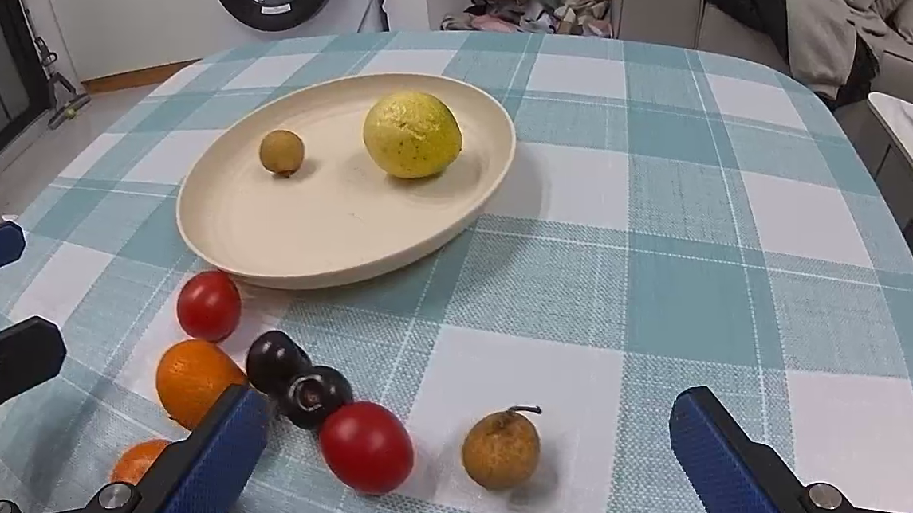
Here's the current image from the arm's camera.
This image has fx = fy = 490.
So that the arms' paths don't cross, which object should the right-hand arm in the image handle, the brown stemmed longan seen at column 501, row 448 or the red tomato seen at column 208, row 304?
the brown stemmed longan
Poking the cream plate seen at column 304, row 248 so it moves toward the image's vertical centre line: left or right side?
left
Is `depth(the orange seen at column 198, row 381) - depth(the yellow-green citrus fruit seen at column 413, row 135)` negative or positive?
negative
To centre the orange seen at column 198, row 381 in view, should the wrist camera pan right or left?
left
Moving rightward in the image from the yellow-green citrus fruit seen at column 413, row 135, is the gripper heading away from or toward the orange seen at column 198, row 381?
away from
